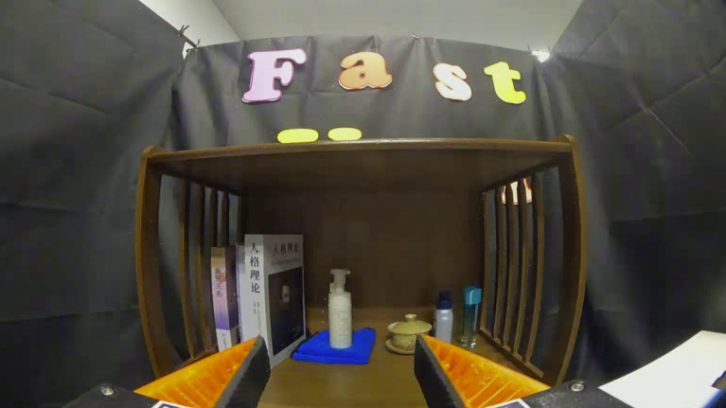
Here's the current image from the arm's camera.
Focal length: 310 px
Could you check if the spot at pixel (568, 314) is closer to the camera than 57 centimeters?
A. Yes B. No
A
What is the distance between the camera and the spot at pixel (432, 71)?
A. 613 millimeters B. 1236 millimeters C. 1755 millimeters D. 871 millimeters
B
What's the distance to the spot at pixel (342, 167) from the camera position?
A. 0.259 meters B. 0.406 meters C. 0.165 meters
B
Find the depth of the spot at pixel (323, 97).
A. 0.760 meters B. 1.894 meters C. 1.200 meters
C
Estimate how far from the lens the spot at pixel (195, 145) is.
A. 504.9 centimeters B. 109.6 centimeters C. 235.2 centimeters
B
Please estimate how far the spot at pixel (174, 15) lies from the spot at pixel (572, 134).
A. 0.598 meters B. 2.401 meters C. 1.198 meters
B
